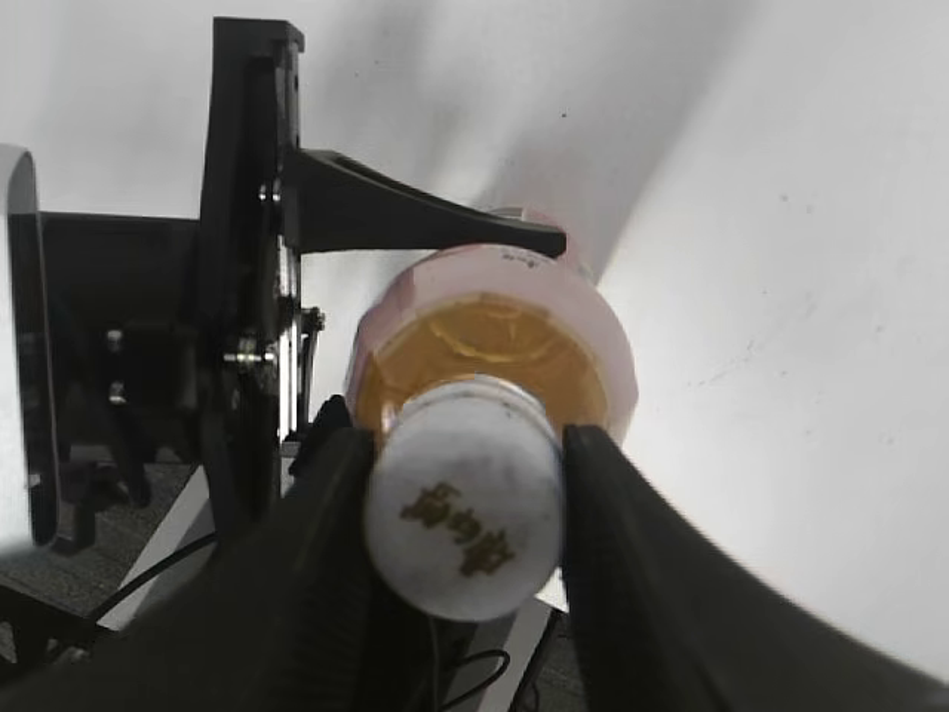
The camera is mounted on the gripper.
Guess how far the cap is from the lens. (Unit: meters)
0.102 m
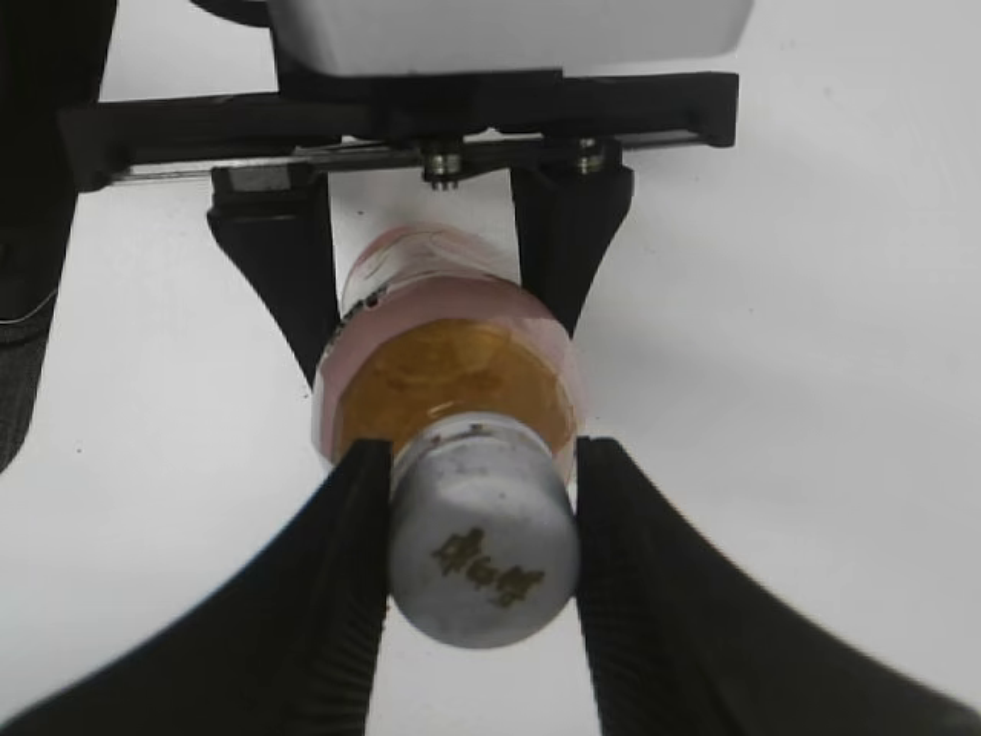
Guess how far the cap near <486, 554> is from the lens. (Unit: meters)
0.104 m
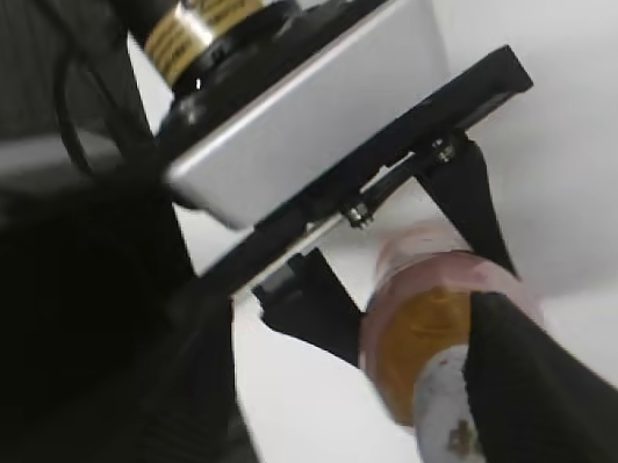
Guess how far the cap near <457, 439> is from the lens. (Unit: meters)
0.120 m
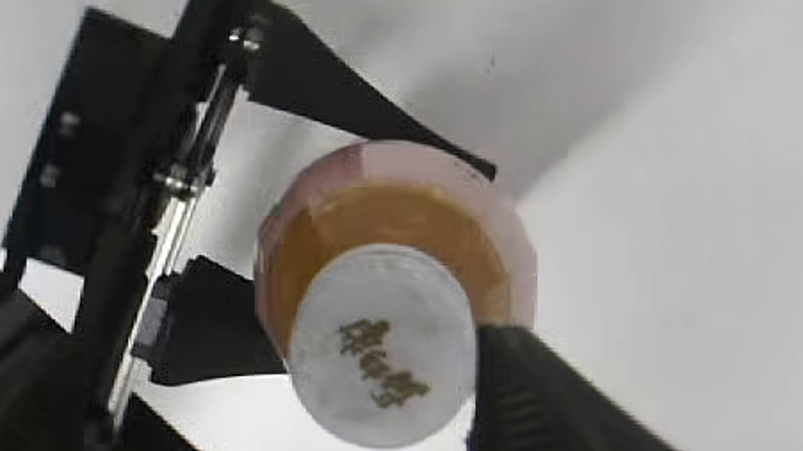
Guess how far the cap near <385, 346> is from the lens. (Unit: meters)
0.131 m
